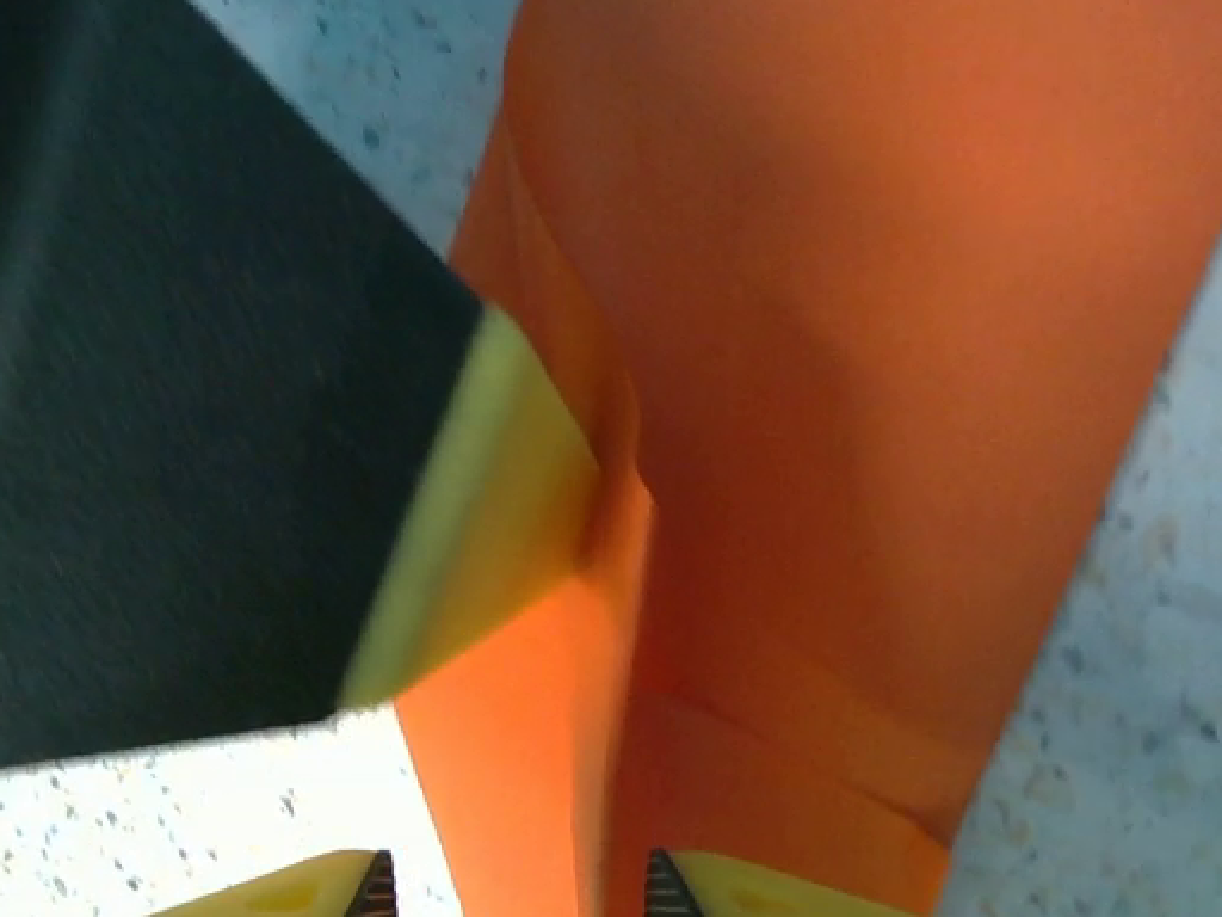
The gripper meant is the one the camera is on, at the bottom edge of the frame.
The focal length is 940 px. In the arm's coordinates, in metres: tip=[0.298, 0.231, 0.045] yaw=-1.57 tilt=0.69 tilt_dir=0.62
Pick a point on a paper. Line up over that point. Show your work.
Paper: pixel (865, 325)
Where the gripper would land: (636, 826)
Error right in the image ≈ 0.031 m
Error up in the image ≈ 0.064 m
Image right, in the arm's axes = (cos(yaw), sin(yaw)) = (cos(-1.57), sin(-1.57)) = (0.001, -1.000)
Image up, in the arm's axes = (-sin(yaw), cos(yaw)) = (1.000, 0.001)
Move = error right · image right + error up · image up = 0.031 · (0.001, -1.000) + 0.064 · (1.000, 0.001) = (0.064, -0.031) m
Goal = tip + move = (0.298, 0.231) + (0.064, -0.031) = (0.362, 0.200) m
Distance to move = √(0.064² + (-0.031)²) = 0.071 m
Already lined up (within 0.02 m)? 0.071 ≥ 0.02, so no
